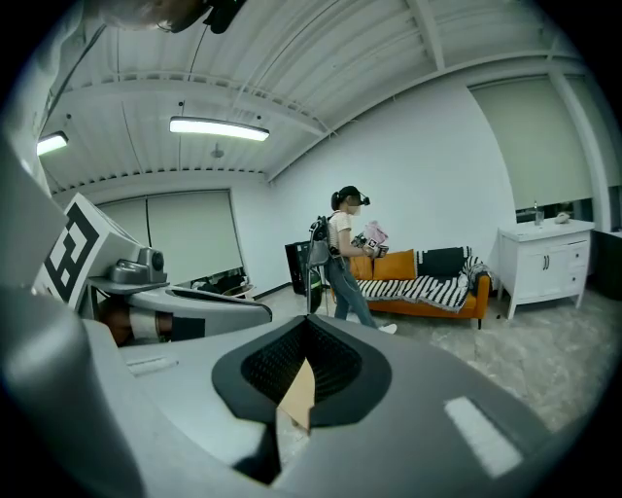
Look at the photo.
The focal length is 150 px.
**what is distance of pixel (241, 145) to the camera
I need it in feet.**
roughly 6.9 ft

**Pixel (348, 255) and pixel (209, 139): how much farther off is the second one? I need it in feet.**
roughly 2.0 ft

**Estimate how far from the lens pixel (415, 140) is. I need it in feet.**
roughly 4.4 ft

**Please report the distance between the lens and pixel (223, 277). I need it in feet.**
roughly 9.5 ft

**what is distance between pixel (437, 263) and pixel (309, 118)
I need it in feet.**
roughly 8.5 ft

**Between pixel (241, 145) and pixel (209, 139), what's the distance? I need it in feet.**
roughly 1.8 ft

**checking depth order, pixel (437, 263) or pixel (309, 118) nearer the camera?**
pixel (437, 263)

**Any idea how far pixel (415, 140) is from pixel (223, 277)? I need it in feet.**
roughly 13.3 ft

